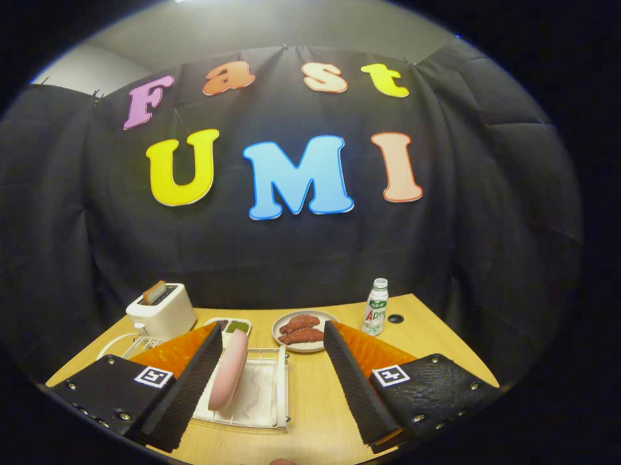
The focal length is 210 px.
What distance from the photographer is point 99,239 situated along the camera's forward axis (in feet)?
1.959

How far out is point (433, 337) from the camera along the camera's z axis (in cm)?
45.0

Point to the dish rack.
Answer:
(271, 413)

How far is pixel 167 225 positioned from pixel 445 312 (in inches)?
48.68

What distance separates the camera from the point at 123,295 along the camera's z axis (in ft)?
2.112

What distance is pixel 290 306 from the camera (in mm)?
719

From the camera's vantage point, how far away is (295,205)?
67.8cm

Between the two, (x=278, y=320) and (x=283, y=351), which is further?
(x=278, y=320)

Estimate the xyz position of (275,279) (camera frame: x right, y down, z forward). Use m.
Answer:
(-0.118, 0.184, 0.702)

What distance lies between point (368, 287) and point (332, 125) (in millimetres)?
670

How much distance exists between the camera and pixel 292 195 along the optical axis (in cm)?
67.4

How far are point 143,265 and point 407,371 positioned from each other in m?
0.915

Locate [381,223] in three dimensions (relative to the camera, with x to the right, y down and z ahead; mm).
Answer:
(249, -36, 707)

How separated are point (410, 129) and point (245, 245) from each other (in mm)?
813

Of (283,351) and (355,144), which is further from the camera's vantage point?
(355,144)

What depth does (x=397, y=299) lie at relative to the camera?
71.9 cm

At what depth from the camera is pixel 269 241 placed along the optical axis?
68.5cm
